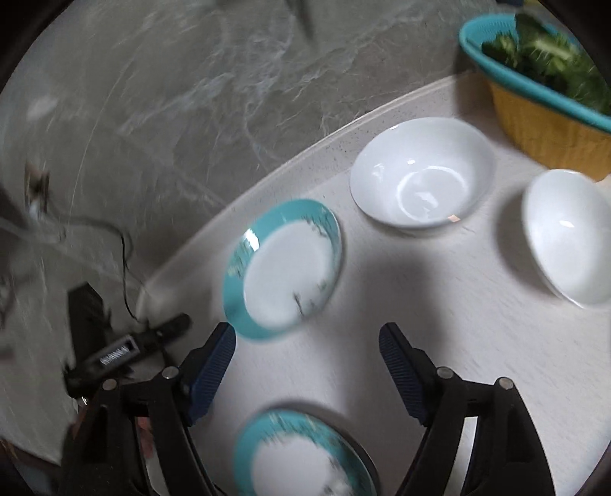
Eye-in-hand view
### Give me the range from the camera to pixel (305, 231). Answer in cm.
35.3

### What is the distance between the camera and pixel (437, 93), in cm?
24.1

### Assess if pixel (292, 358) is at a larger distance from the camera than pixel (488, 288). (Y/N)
Y

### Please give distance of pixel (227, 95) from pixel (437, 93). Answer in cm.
31.0

